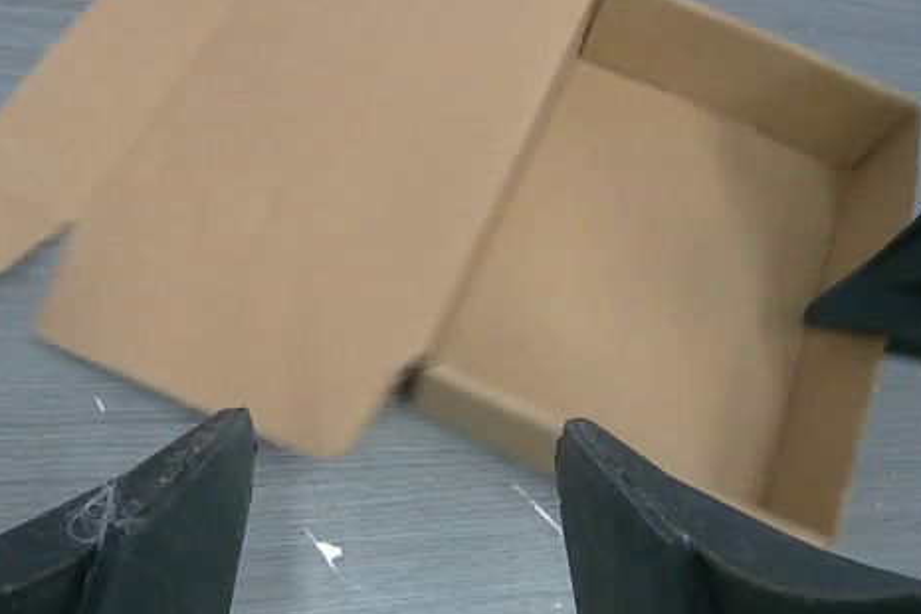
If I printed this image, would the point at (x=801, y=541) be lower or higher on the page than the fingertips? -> lower
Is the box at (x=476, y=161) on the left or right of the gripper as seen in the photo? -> right
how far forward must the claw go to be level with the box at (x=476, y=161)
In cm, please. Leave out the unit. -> 21.9
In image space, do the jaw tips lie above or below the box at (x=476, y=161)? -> below
